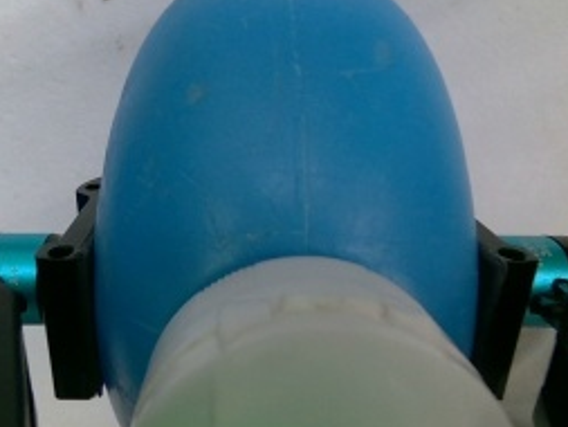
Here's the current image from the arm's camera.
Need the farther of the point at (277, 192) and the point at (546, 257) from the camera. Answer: point at (546, 257)
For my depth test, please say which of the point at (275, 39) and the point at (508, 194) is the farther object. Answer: point at (508, 194)
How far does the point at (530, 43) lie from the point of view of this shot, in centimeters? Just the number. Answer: 22.3
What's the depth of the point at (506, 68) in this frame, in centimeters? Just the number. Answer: 22.4
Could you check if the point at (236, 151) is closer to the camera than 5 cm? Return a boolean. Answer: false
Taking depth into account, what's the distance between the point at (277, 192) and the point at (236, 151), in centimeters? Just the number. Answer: 0.9
